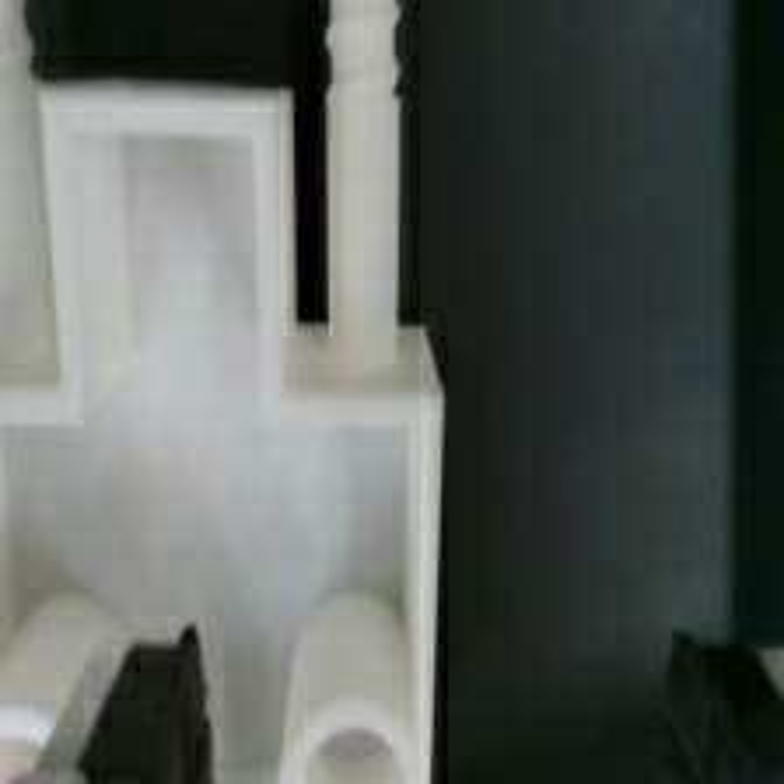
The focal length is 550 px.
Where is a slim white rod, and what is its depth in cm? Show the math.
Location: (362, 106)
Endpoints: (330, 185), (397, 185)
Span in pixels = 397 - 330 = 67 px
Real span ≈ 1.3 cm
Depth = focal length * real span / span in pixels = 550 * 1.3 / 67 = 10.7 cm
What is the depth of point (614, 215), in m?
0.134
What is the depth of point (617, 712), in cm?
15.8
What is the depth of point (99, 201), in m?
0.109
